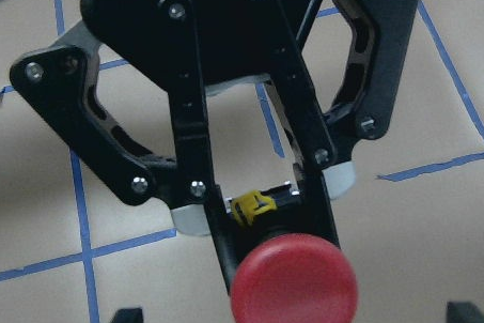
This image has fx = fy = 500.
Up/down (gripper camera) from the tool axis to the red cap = up
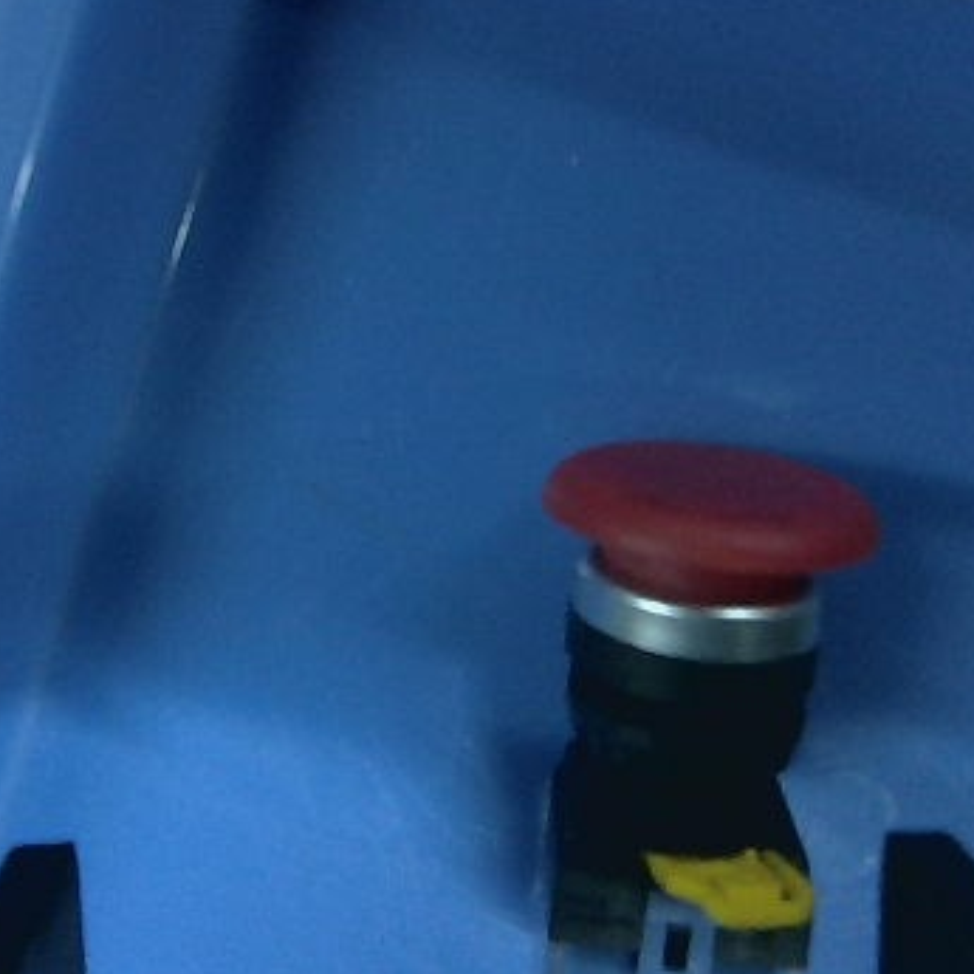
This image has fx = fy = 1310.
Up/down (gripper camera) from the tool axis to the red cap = up
